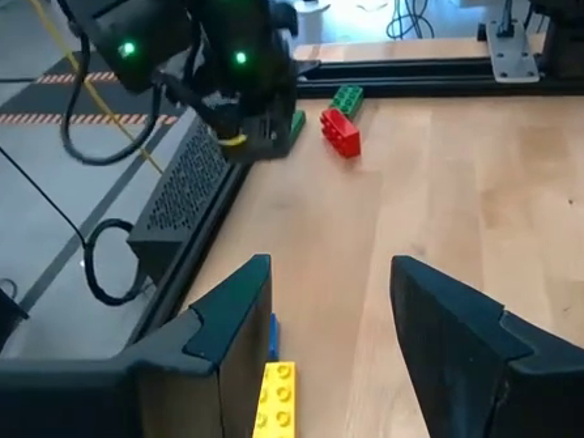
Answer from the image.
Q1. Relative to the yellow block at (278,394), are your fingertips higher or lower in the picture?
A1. higher

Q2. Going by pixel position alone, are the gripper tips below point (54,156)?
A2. yes

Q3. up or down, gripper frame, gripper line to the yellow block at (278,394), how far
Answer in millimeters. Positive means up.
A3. -162

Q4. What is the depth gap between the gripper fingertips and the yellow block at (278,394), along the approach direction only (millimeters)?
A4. 130

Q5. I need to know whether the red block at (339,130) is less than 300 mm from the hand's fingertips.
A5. no

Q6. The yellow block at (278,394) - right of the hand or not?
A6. no

